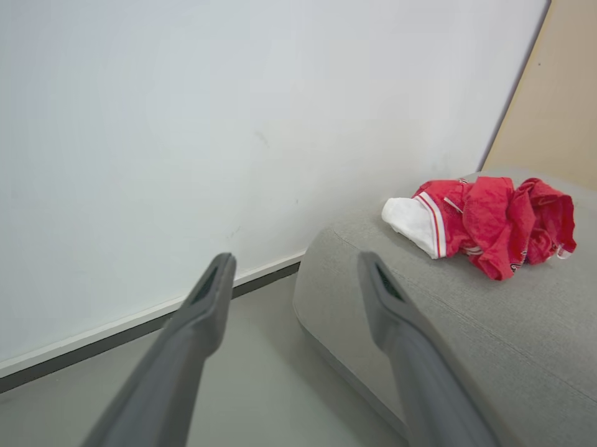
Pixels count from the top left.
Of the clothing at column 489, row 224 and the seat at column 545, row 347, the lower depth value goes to the seat.
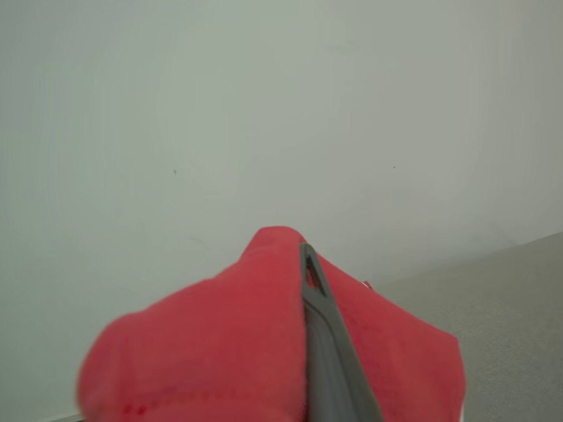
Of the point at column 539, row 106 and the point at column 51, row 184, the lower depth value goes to the point at column 51, row 184.
